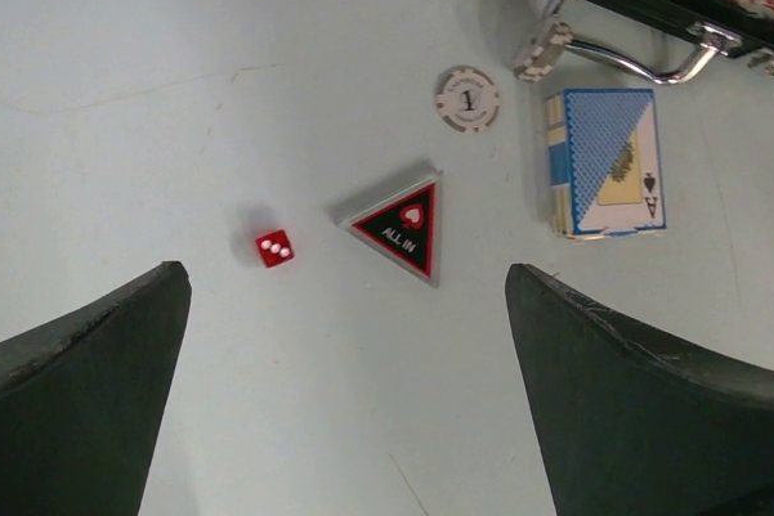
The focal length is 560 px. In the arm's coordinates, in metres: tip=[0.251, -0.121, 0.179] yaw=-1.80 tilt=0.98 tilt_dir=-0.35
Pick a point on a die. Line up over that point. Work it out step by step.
Die: pixel (273, 245)
Spot straight below the gripper: (291, 264)
Error right in the picture: about -0.012 m
Error up in the picture: about 0.011 m
Picture right, in the arm's axes = (cos(yaw), sin(yaw)) = (cos(-1.80), sin(-1.80)) = (-0.227, -0.974)
Picture up, in the arm's axes = (-sin(yaw), cos(yaw)) = (0.974, -0.227)
Move = error right * picture right + error up * picture up = -0.012 * (-0.227, -0.974) + 0.011 * (0.974, -0.227) = (0.013, 0.009) m
Goal = tip + move = (0.251, -0.121) + (0.013, 0.009) = (0.264, -0.112) m
Distance to move = sqrt(0.013^2 + 0.009^2) = 0.016 m
Lined up before moving (within 0.02 m)? 0.016 < 0.02, so yes
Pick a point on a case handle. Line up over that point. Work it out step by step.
Case handle: pixel (554, 39)
Spot straight below the gripper: (291, 264)
Error right in the picture: about 0.145 m
Error up in the picture: about 0.127 m
Picture right, in the arm's axes = (cos(yaw), sin(yaw)) = (cos(-1.80), sin(-1.80)) = (-0.227, -0.974)
Picture up, in the arm's axes = (-sin(yaw), cos(yaw)) = (0.974, -0.227)
Move = error right * picture right + error up * picture up = 0.145 * (-0.227, -0.974) + 0.127 * (0.974, -0.227) = (0.091, -0.170) m
Goal = tip + move = (0.251, -0.121) + (0.091, -0.170) = (0.342, -0.291) m
Distance to move = sqrt(0.091^2 + (-0.170)^2) = 0.193 m
Lined up before moving (within 0.02 m)? 0.193 >= 0.02, so no
